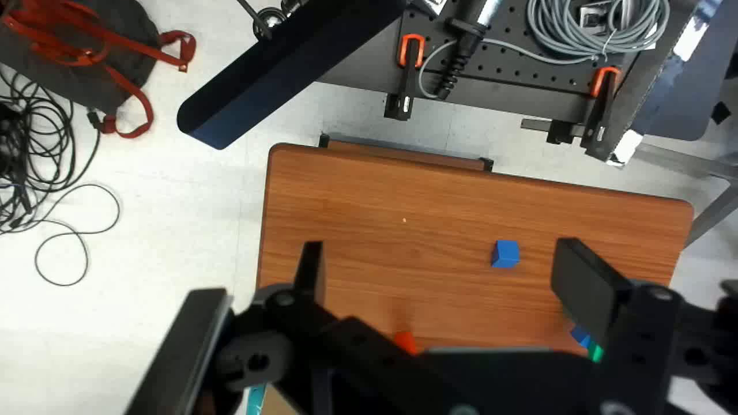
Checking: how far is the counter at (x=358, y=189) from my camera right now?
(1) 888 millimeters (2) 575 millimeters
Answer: 2
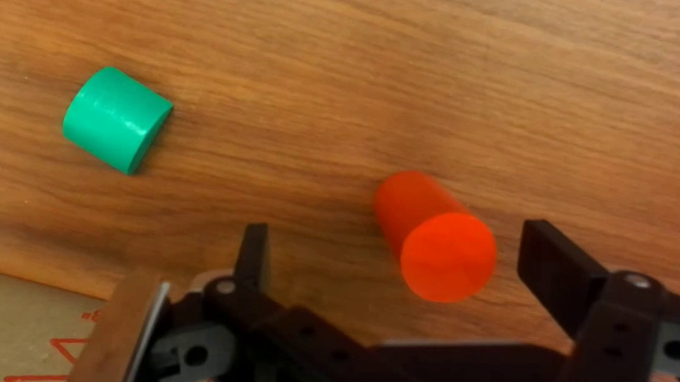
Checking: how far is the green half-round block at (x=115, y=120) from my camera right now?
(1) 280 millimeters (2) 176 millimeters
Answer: 2
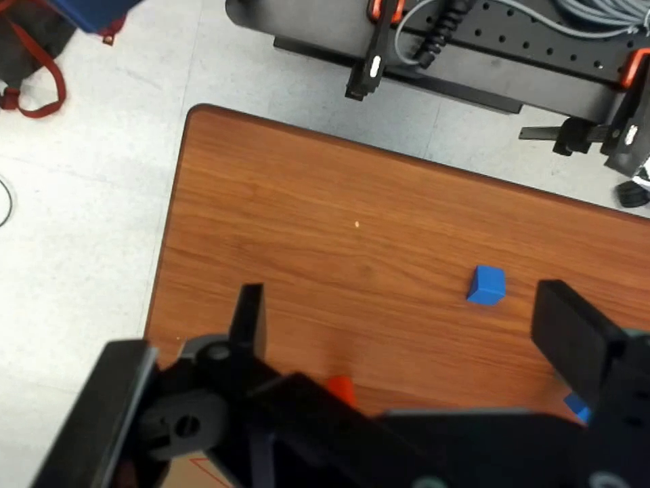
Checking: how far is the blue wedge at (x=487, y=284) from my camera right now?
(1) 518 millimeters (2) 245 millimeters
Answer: 1
